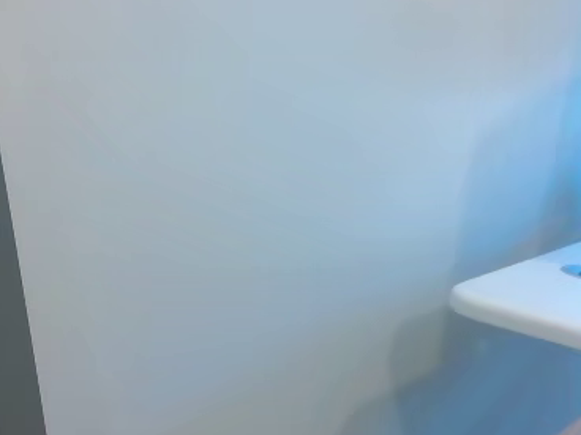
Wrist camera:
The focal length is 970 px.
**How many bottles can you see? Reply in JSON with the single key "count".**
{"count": 0}

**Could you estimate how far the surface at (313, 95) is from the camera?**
Roughly 34.7 inches

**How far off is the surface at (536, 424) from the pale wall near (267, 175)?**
Roughly 36.6 inches

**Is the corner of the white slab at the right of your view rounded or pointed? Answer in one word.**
Rounded

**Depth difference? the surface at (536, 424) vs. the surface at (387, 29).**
Roughly 24.9 inches

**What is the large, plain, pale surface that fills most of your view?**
A wall

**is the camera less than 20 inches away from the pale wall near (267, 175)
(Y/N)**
N

